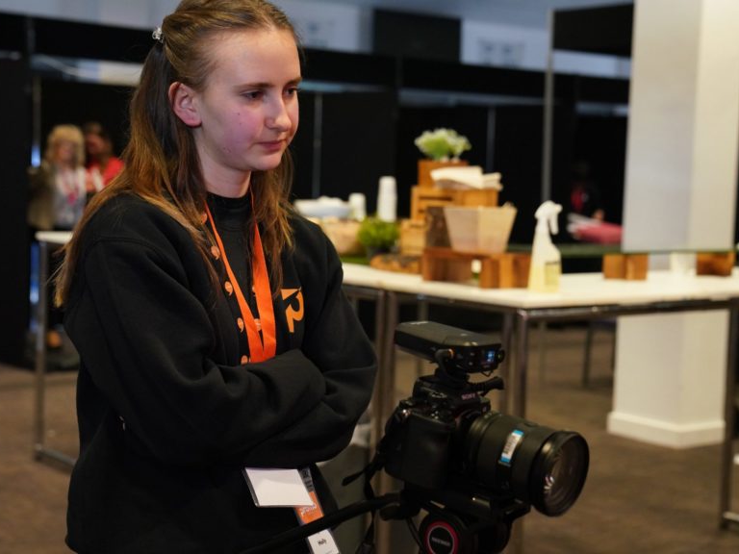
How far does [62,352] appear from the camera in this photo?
6904 mm

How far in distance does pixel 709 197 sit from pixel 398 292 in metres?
2.51

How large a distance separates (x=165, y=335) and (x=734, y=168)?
4379 mm

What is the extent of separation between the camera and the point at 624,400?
17.5 feet

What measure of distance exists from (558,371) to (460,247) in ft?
13.8

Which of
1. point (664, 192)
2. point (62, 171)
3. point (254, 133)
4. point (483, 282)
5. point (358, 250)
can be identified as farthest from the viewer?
point (62, 171)

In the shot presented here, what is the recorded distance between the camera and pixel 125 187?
1402 millimetres

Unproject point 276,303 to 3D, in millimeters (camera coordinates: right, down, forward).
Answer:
(-122, 35, 1464)

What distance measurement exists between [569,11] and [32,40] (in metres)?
3.42

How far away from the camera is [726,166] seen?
16.9 ft

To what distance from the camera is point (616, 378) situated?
211 inches

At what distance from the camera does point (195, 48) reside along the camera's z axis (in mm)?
1388

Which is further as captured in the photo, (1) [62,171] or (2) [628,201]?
(1) [62,171]

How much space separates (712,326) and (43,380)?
2.99 metres

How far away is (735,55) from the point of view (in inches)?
200

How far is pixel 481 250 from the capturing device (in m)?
3.16

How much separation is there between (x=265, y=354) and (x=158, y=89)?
0.37 meters

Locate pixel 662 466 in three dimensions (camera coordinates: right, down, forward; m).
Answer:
(1.25, 0.81, 4.73)

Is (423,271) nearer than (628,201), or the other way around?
(423,271)

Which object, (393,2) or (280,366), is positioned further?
(393,2)

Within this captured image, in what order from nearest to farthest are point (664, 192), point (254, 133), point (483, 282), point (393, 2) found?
point (254, 133) → point (483, 282) → point (664, 192) → point (393, 2)

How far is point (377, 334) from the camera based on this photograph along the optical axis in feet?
10.2

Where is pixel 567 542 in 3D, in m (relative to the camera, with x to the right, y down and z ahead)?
(0.65, 0.88, 3.68)
